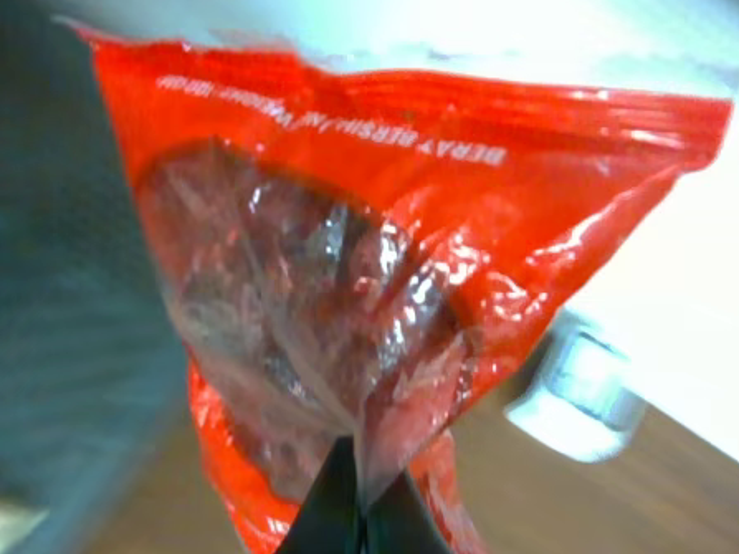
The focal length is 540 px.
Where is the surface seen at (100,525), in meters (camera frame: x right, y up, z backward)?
(-0.222, -0.205, -0.439)

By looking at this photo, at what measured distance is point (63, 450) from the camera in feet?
1.391

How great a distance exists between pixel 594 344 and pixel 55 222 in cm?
57.7

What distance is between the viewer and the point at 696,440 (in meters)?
0.735

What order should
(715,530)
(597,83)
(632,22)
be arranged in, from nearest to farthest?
1. (632,22)
2. (597,83)
3. (715,530)

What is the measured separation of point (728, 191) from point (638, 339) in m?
0.243

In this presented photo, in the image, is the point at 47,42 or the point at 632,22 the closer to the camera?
the point at 632,22

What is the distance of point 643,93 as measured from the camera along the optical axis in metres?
0.437

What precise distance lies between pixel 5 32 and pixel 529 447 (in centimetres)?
73.4

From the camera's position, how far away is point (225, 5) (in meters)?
0.545

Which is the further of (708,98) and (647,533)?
(647,533)

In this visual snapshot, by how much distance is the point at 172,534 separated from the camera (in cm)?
45.6

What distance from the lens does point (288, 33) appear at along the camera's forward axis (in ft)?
1.770

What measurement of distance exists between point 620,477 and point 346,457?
0.692m

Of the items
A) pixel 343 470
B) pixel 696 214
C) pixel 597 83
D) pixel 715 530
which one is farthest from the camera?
pixel 715 530

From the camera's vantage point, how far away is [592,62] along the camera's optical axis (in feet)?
1.441

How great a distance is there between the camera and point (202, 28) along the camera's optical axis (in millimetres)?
581

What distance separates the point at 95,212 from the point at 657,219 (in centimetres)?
54.4

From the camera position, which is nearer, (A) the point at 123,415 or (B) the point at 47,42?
(A) the point at 123,415

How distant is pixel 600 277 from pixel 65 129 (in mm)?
593

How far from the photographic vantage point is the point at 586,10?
0.413 meters

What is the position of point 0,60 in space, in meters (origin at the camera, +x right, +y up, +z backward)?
(-0.377, 0.221, -0.541)

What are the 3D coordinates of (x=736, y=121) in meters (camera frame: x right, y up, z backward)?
(0.294, 0.124, -0.425)
